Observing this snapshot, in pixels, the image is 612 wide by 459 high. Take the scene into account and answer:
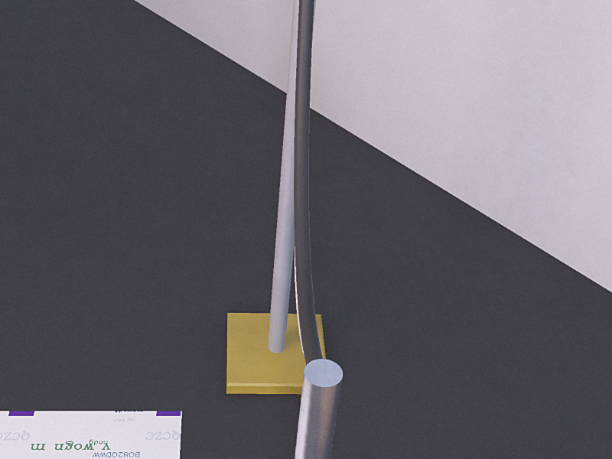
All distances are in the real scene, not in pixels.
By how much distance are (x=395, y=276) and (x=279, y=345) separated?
0.685 feet

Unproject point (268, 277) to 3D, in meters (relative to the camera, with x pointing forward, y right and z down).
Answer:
(1.070, -0.044, 0.056)

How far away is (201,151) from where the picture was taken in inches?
50.44

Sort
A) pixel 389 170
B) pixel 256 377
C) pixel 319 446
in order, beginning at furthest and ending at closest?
pixel 389 170
pixel 256 377
pixel 319 446

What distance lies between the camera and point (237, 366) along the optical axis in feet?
3.050

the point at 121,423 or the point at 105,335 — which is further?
the point at 105,335

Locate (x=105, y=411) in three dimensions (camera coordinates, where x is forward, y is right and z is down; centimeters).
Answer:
(88.7, -19.4, 17.7)

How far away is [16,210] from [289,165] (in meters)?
0.475

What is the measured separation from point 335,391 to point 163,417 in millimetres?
393

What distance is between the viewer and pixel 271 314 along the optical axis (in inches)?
36.37

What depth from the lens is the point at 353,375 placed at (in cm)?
95.2

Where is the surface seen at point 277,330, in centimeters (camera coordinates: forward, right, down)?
(93.1, -2.9, 10.3)

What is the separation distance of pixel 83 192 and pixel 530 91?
57.4cm

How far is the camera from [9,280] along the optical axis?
103.0cm

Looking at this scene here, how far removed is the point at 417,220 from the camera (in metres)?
1.187

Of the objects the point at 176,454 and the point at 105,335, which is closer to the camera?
the point at 176,454

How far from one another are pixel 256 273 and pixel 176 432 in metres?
0.255

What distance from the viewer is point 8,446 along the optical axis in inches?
33.23

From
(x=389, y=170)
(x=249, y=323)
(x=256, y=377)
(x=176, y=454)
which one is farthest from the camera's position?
(x=389, y=170)

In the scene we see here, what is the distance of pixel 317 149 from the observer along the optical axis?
130.9 centimetres

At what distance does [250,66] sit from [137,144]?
0.954 ft

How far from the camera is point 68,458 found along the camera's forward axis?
0.838m
